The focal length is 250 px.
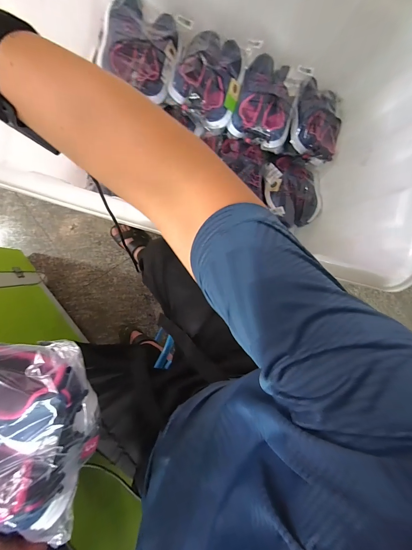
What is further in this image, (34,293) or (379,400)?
(34,293)

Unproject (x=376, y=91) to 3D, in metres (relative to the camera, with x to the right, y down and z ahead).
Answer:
(0.490, -0.529, 0.727)

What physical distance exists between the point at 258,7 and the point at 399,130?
0.501 meters

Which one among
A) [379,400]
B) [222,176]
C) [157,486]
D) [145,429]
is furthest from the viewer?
[145,429]

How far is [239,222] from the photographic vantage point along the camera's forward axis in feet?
0.573

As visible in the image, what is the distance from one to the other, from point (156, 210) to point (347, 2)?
819 mm

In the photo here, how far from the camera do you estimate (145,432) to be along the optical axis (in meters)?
0.483

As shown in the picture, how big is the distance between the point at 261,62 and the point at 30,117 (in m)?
0.812

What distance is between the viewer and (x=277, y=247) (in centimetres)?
17.0

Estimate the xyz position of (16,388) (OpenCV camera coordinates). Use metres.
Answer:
(-0.176, 0.105, 0.234)

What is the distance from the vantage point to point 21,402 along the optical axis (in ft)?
0.765

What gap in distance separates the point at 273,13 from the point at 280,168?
0.397 meters

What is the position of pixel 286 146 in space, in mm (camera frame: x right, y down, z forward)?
(272, -434, 852)

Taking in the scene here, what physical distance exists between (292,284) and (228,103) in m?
0.819

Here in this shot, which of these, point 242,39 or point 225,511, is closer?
point 225,511

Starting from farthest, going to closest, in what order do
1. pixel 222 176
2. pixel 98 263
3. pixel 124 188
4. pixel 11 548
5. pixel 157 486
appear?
1. pixel 98 263
2. pixel 157 486
3. pixel 11 548
4. pixel 124 188
5. pixel 222 176

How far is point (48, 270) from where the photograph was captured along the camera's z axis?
101.7cm

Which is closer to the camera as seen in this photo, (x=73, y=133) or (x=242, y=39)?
(x=73, y=133)

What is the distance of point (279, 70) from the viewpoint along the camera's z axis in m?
0.783

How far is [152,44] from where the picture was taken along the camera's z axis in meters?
0.705

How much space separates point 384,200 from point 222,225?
0.633m

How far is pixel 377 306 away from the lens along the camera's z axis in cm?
141.4

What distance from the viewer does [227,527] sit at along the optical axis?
0.194m
